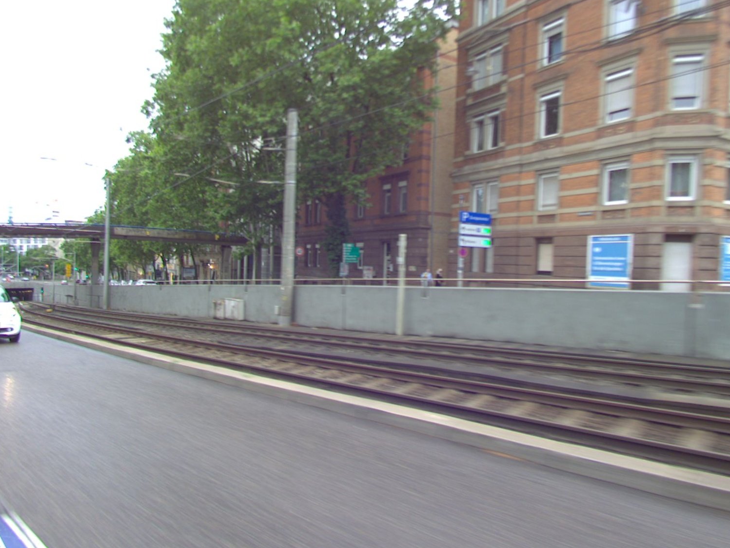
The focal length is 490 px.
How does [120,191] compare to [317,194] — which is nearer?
[317,194]

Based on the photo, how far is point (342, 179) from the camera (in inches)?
996

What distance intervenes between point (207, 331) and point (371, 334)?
23.6 ft

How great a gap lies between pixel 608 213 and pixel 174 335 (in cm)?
1762

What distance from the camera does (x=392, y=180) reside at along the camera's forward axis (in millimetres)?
33139

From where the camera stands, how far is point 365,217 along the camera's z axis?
36.0m

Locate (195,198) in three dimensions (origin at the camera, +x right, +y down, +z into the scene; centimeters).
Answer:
(-1472, -634, 4243)

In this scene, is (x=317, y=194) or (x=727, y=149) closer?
(x=727, y=149)

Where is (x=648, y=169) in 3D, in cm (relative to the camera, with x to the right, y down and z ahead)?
(1111, -397, 1891)

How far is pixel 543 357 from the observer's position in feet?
32.2

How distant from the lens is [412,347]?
12.1 m

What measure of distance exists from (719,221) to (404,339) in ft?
45.3

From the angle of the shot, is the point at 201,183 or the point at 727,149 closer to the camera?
the point at 727,149

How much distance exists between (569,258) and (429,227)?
35.4 ft

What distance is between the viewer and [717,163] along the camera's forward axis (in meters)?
18.3

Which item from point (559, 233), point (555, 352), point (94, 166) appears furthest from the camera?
point (559, 233)

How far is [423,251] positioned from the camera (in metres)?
30.7

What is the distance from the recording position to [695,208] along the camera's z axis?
1829 cm

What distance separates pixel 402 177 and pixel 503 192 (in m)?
8.70

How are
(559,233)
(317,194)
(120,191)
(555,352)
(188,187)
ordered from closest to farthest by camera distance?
(555,352), (559,233), (317,194), (188,187), (120,191)

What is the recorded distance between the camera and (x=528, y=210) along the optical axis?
77.8 ft

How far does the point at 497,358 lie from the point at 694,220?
12.9 metres

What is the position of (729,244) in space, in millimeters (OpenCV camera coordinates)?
(14059, -1113, 18577)
